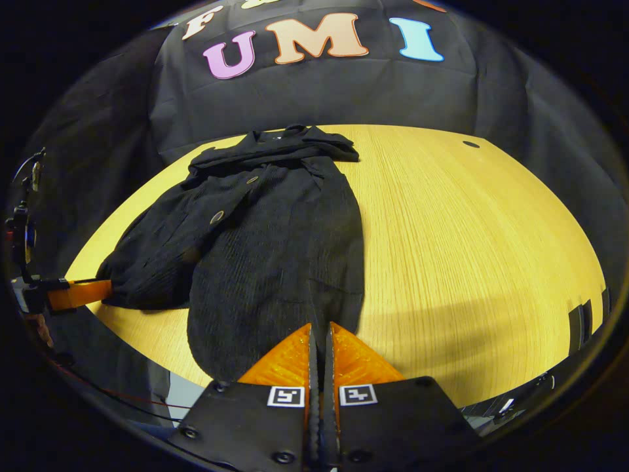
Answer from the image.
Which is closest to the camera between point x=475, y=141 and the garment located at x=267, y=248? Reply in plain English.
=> For point x=475, y=141 versus the garment located at x=267, y=248, closer to the camera is the garment located at x=267, y=248.
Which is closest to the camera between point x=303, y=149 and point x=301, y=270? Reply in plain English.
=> For point x=303, y=149 versus point x=301, y=270, closer to the camera is point x=301, y=270.
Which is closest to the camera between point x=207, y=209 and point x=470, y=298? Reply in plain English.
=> For point x=207, y=209 versus point x=470, y=298, closer to the camera is point x=470, y=298.
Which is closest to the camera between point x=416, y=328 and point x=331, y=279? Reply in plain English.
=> For point x=416, y=328 versus point x=331, y=279, closer to the camera is point x=416, y=328.
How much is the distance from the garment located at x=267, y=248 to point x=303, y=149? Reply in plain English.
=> The 3D distance between the garment located at x=267, y=248 and point x=303, y=149 comes to 9.3in.
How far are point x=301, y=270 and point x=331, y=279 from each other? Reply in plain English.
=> The actual distance between point x=301, y=270 and point x=331, y=279 is close to 1.1in.
